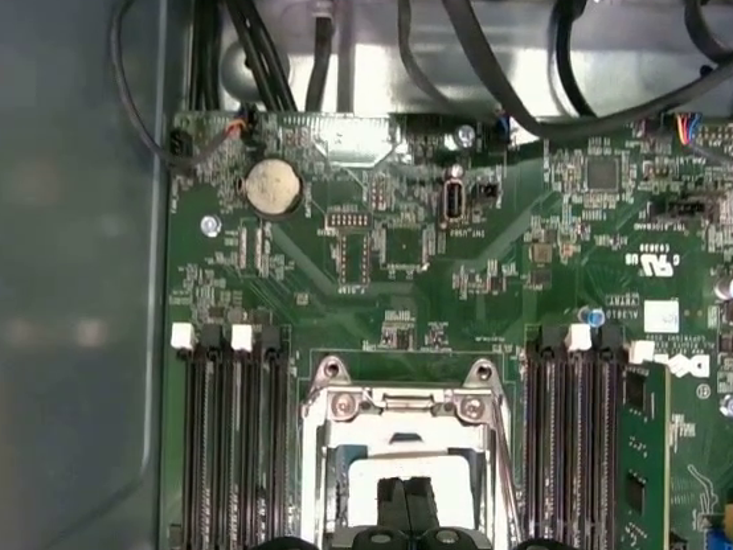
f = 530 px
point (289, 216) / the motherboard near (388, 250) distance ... 1.6 inches
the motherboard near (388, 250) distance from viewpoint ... 7.8 inches
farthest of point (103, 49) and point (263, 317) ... Point (263, 317)
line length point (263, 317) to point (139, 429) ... 2.3 inches
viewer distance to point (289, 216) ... 7.8 inches
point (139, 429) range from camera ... 7.2 inches
